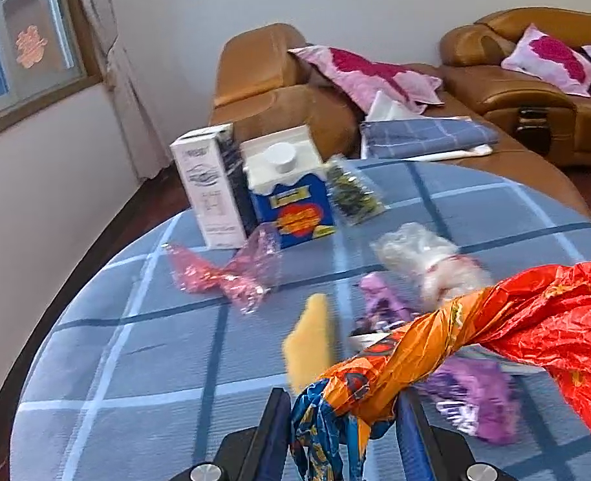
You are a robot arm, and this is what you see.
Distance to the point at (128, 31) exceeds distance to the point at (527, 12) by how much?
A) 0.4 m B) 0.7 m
A)
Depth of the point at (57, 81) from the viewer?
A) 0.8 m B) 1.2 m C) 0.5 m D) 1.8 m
D)
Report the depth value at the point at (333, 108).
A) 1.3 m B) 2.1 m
A)
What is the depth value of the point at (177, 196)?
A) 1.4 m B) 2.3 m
B)
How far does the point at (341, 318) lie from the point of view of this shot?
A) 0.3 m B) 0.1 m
A)
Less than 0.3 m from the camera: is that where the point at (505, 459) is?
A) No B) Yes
B)
